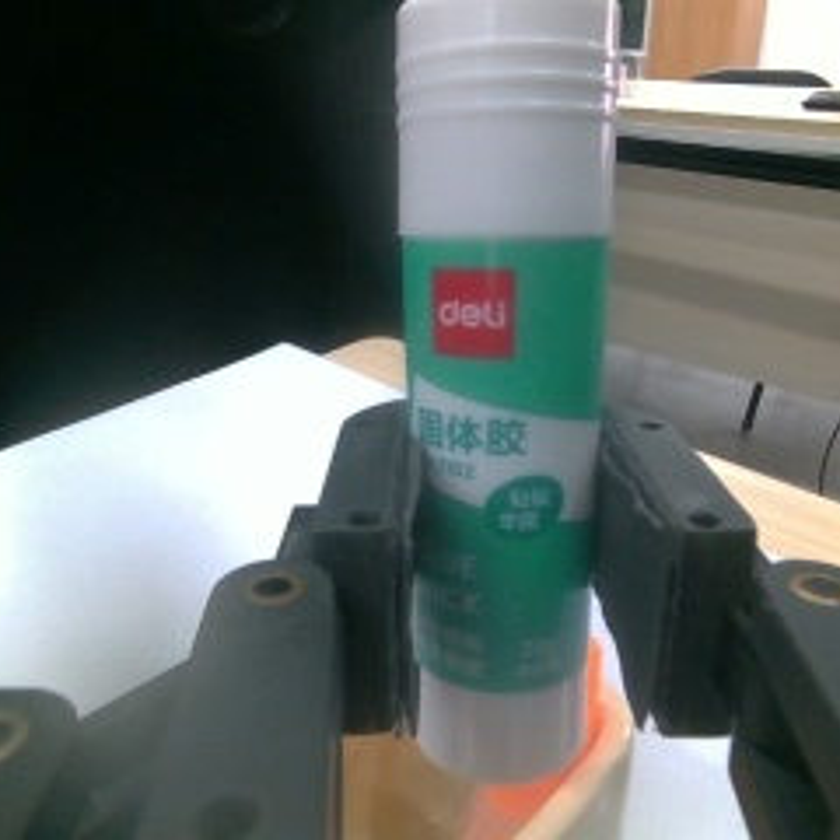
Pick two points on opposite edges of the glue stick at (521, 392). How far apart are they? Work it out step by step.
True span ≈ 2.3 cm
Endpoints: (411, 392), (600, 392)
Span in pixels = 600 - 411 = 189 px
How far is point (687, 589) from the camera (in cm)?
7.2
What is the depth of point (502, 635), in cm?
9.4
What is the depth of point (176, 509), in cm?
43.0
